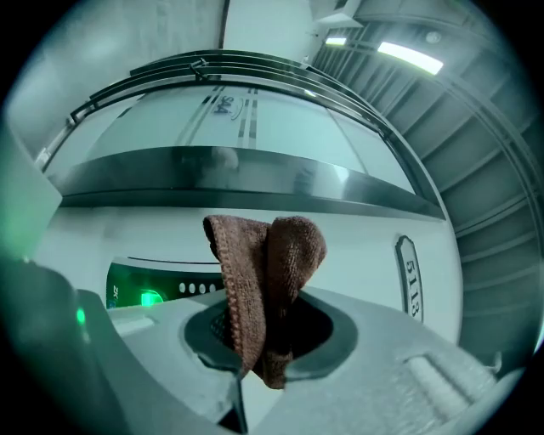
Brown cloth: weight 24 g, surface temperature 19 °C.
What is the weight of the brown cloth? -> 24 g
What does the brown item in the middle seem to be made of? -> It seems to be made of soft, fuzzy fabric, like towelling.
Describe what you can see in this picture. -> A wide, round-edged view shows a folded brown cloth held up in front of a large pale machine or cabinet with a dark band across it. There is a glowing green light on a dark panel to the left and a plate with digits on the right. A ceiling with bright lights is visible at the upper right.
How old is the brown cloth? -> I can't tell the cloth's age from a photo.
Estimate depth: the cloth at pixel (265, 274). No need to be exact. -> Around 8 cm.
